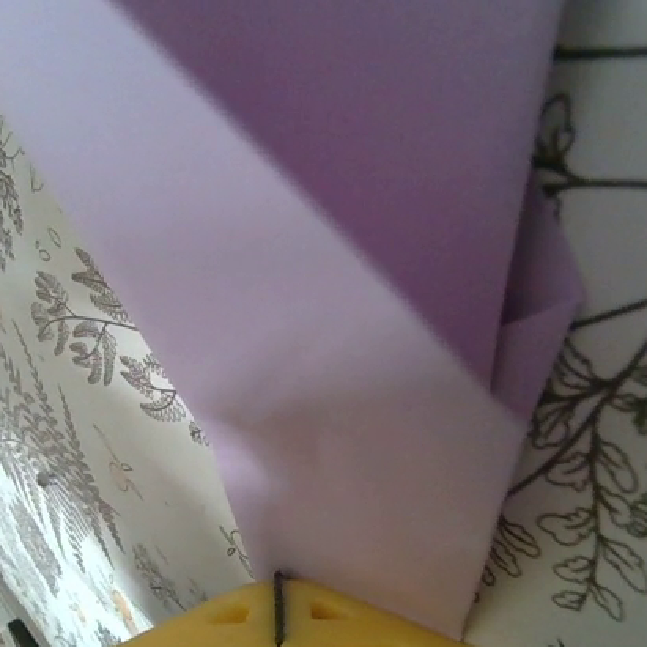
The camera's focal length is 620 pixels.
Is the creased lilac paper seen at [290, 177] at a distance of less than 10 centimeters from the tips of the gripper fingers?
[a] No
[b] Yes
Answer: b
